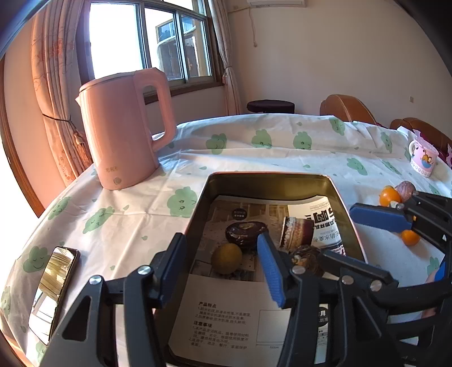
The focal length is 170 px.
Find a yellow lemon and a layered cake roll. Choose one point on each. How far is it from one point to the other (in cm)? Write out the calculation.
Yellow lemon: pixel (226, 258), depth ≈ 13.8 cm
Layered cake roll: pixel (297, 231), depth ≈ 14.6 cm
Difference across the image ≈ 6.8 cm
Depth difference = 14.6 − 13.8 = 0.8 cm
Distance = √(difference across the image² + depth difference²) = √(6.8² + 0.8²) = 6.8 cm
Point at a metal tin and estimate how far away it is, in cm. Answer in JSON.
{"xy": [336, 192], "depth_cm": 15.7}
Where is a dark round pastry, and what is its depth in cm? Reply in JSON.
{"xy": [308, 260], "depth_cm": 11.9}
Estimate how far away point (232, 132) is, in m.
0.36
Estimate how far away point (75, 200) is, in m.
0.25
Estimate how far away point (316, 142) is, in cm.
33.2
